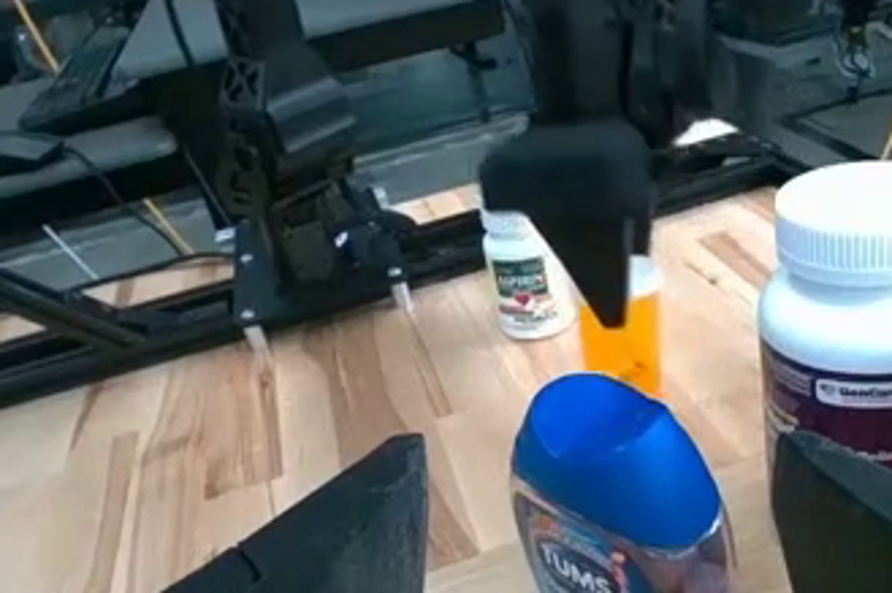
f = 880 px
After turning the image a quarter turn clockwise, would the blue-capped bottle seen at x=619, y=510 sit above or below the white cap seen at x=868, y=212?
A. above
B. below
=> A.
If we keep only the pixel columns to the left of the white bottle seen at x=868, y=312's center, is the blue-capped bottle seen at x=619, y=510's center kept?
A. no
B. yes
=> B.
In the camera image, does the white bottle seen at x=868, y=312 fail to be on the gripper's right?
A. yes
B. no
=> B.
